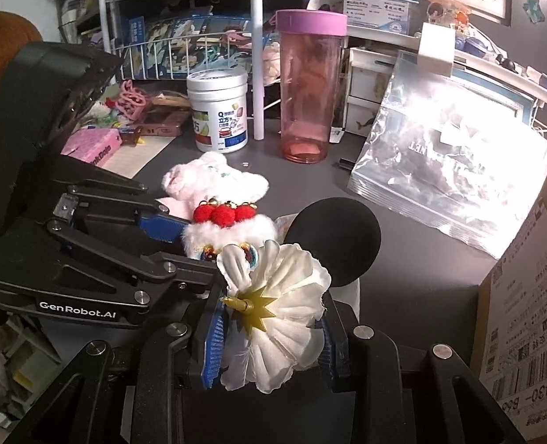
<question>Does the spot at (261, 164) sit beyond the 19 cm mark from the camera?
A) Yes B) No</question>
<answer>A) Yes</answer>
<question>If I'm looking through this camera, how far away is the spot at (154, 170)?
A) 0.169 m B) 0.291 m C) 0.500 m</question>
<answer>B) 0.291 m</answer>
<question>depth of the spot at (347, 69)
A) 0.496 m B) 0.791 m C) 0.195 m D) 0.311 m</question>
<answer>D) 0.311 m</answer>
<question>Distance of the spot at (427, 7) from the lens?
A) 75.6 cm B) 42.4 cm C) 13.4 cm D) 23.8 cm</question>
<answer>D) 23.8 cm</answer>
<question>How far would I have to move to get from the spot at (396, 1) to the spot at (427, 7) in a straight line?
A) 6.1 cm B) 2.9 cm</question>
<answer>A) 6.1 cm</answer>
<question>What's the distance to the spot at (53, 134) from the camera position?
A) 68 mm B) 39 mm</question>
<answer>A) 68 mm</answer>
